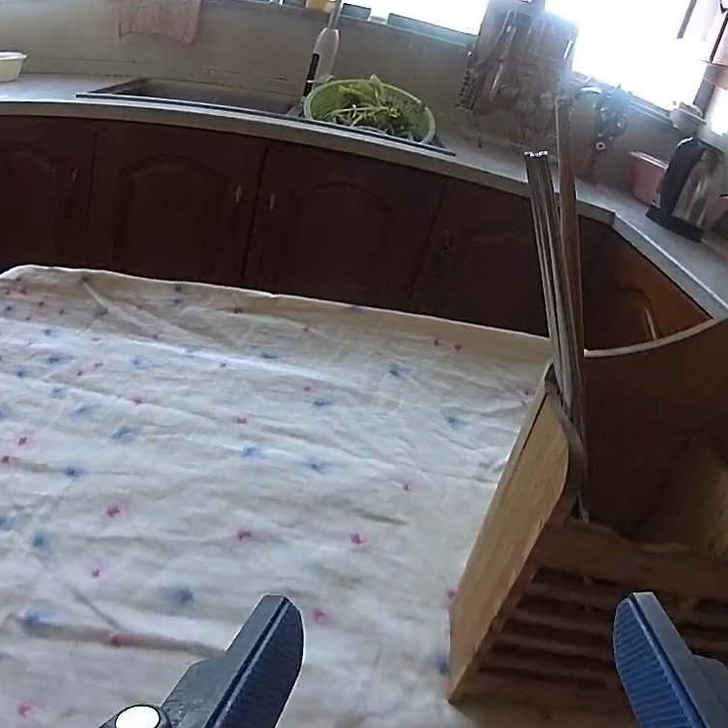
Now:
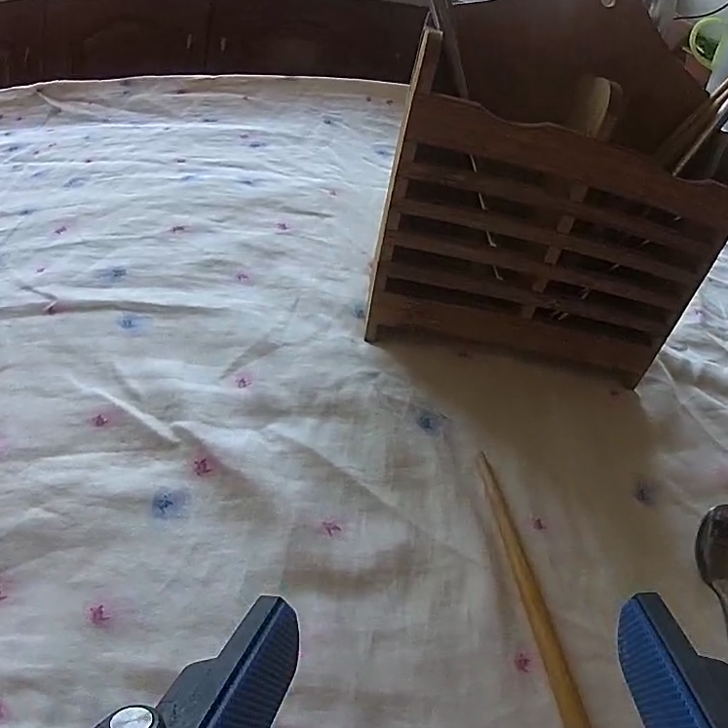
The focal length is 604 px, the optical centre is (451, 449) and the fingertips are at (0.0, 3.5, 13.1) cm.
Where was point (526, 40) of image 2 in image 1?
[652, 404]
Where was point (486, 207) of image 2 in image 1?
[590, 610]
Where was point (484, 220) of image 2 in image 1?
[586, 620]
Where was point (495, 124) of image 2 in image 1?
[622, 549]
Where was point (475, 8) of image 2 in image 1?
[604, 366]
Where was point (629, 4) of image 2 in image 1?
out of view
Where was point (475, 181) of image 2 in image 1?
[588, 596]
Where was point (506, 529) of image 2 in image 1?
out of view
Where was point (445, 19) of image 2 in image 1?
[576, 384]
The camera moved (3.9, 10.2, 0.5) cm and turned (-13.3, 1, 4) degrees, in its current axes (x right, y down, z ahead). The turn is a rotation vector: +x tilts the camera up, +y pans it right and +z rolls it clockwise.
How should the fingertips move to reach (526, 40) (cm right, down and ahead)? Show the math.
Match in image 1: (652, 404)
Lens distortion: too large to triangulate
Estimated depth ≈ 21.9 cm
Right of the camera ≈ 3.3 cm
Down from the camera ≈ -17.9 cm
From the fingertips = (right, down, depth) - fingertips = (3.3, -17.9, 21.9) - (0.0, 3.5, 13.1) = (3.3, -21.4, 8.8) cm
Between the fingers? no
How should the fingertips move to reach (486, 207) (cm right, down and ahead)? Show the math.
Match in image 1: (590, 610)
Lens distortion: too large to triangulate
Estimated depth ≈ 22.4 cm
Right of the camera ≈ 1.4 cm
Down from the camera ≈ -9.5 cm
From the fingertips = (right, down, depth) - fingertips = (1.4, -9.5, 22.4) - (0.0, 3.5, 13.1) = (1.4, -13.0, 9.3) cm
Between the fingers? no
